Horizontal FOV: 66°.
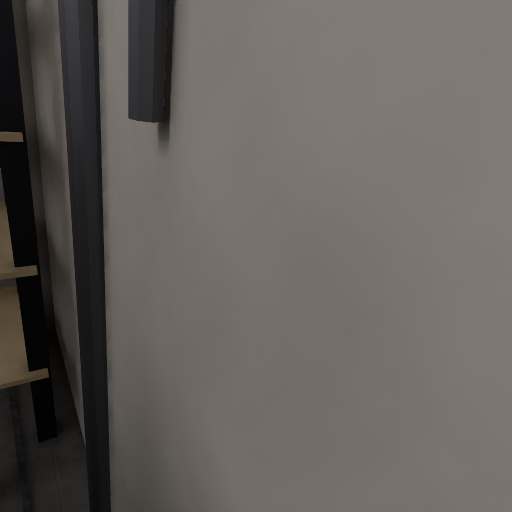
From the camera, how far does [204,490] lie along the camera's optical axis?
1.567 feet

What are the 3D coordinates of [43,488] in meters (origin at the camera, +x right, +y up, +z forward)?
(-0.772, -0.844, 1.427)

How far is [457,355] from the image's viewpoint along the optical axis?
0.18 m

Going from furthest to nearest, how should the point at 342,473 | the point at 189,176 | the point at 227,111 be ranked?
the point at 189,176, the point at 227,111, the point at 342,473

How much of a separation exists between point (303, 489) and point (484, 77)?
0.947 feet

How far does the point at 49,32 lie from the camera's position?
1.11 metres

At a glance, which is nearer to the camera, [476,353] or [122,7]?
[476,353]

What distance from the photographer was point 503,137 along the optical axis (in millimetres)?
151

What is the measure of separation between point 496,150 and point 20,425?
1.99 meters

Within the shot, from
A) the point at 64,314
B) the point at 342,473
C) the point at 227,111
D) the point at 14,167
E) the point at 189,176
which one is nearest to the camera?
the point at 342,473

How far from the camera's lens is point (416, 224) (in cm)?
18.8

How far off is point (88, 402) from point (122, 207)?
583mm

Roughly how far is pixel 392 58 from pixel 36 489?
1.77 m

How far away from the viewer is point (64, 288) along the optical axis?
157.4 centimetres

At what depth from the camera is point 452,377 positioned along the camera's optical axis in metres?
0.18

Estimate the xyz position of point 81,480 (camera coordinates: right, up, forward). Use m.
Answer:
(-0.654, -0.841, 1.472)

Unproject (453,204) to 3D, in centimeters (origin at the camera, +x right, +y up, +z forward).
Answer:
(8.6, 2.2, 17.1)

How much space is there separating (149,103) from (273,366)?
0.978 ft

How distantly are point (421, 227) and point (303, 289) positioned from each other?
0.330 feet

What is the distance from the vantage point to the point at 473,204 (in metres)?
0.16

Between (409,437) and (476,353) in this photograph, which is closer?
(476,353)

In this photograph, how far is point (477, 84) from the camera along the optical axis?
157mm

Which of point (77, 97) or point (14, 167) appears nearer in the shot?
point (77, 97)
